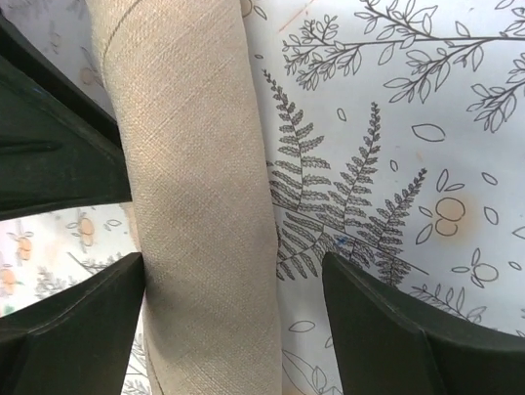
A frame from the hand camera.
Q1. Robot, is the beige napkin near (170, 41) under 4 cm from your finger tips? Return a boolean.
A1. False

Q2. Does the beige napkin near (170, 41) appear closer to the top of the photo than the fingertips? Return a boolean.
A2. True

